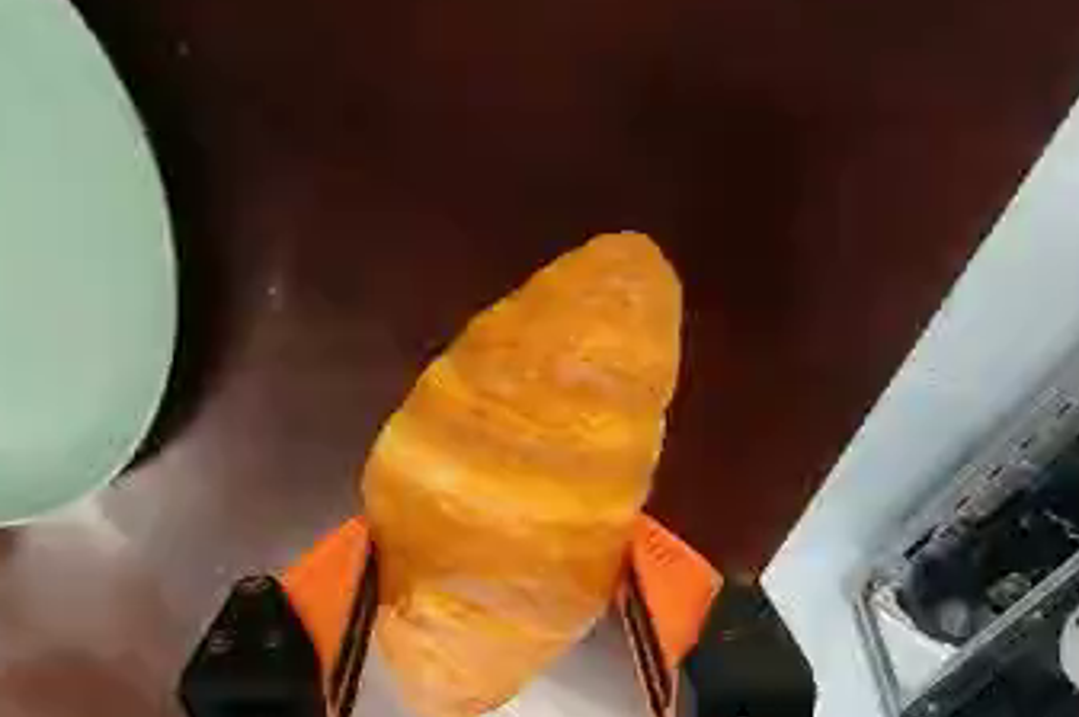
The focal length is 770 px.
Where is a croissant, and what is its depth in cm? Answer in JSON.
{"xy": [507, 481], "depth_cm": 16.2}
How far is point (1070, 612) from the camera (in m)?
0.684
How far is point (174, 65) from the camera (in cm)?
26.8
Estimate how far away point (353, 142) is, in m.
0.261
